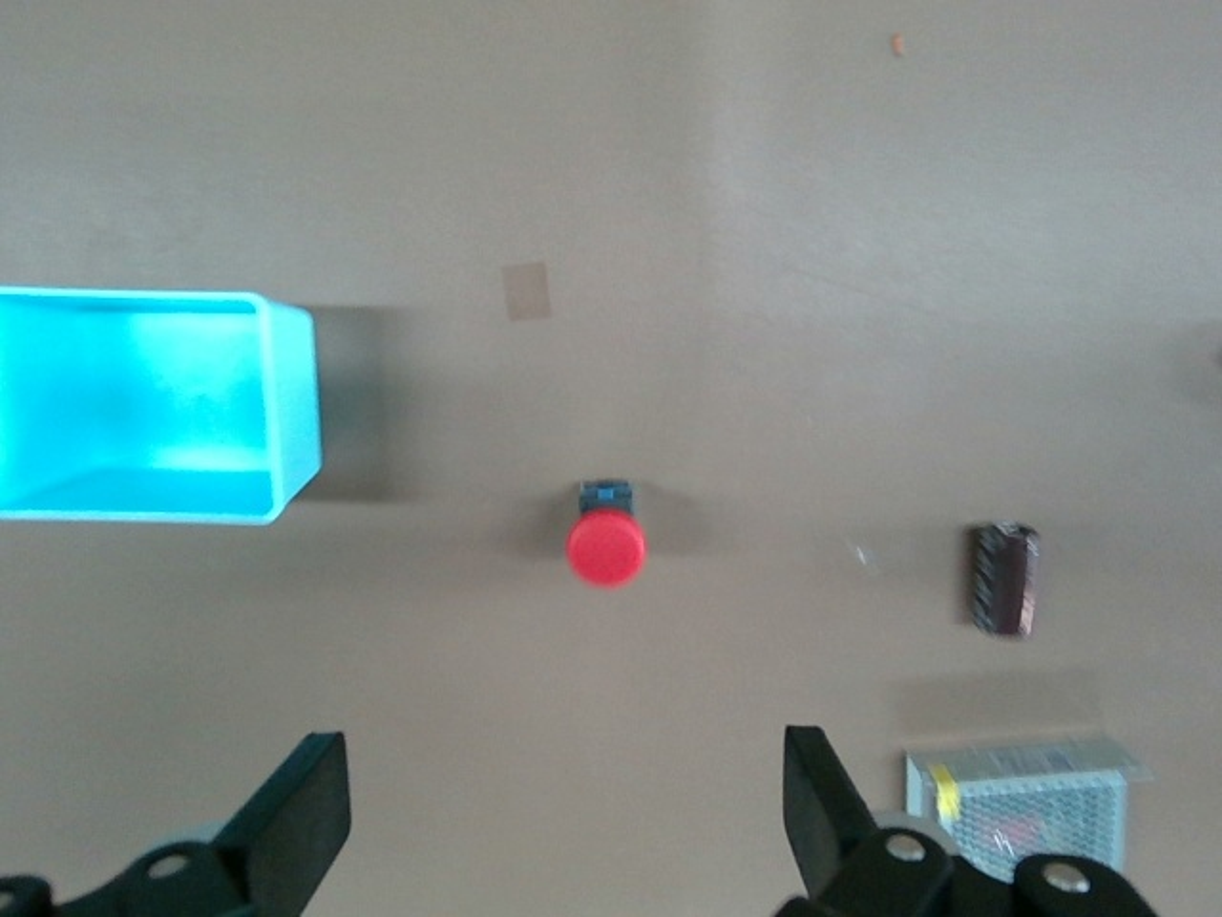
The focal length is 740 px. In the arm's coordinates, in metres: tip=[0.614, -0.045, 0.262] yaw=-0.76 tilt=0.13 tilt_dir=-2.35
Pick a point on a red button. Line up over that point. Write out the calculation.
Red button: pixel (604, 539)
Going straight down, the gripper lands at: (599, 482)
Offset right in the image ~ 0.004 m
Offset up in the image ~ -0.014 m
Image right, in the arm's axes = (cos(yaw), sin(yaw)) = (cos(-0.76), sin(-0.76)) = (0.725, -0.689)
Image up, in the arm's axes = (-sin(yaw), cos(yaw)) = (0.689, 0.725)
Move = offset right * image right + offset up * image up = 0.004 * (0.725, -0.689) + (-0.014) * (0.689, 0.725) = (-0.007, -0.013) m
Goal = tip + move = (0.614, -0.045) + (-0.007, -0.013) = (0.607, -0.058) m
Length of the move = sqrt((-0.007)**2 + (-0.013)**2) = 0.015 m
Lined up before moving (within 0.02 m)? 0.015 < 0.02, so yes
